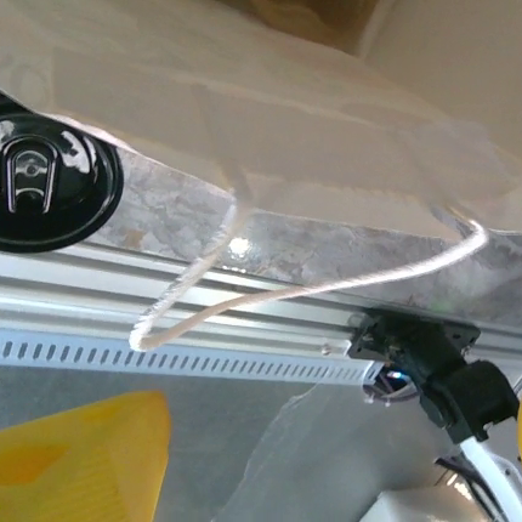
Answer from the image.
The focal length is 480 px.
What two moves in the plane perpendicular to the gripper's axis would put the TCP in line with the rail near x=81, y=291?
Move 21.0 cm left and 14.3 cm down.

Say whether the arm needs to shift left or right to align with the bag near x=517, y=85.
The answer is right.

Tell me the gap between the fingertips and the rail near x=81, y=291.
About 36.5 cm.

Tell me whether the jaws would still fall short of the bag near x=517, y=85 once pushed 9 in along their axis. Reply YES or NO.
NO

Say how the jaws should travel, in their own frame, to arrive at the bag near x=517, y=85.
Move 8.0 cm right, 3.9 cm up and 15.0 cm forward.

